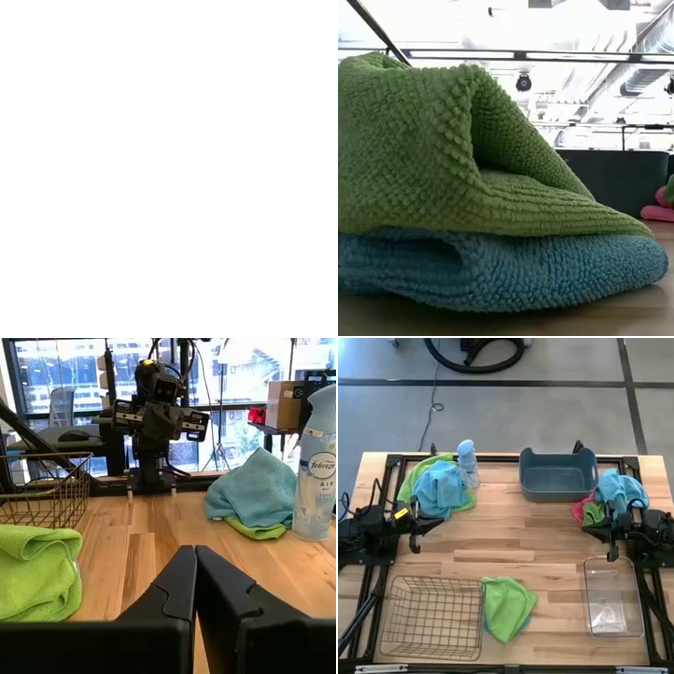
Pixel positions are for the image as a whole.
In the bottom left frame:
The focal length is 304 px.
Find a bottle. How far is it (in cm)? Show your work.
Location: (317, 460)
Opposite edges: (308, 540), (329, 385)
Size in pixels = sqrt((329 - 308)^2 + (540 - 385)^2) = 156 px
Physical size: about 23.8 cm
Depth = focal length * physical size / size in pixels = 304 * 23.8 / 156 = 46.4 cm
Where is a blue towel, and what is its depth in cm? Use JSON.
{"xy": [252, 488], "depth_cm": 56.7}
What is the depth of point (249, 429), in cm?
366.6
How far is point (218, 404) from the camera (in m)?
3.55
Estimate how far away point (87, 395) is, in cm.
354.5
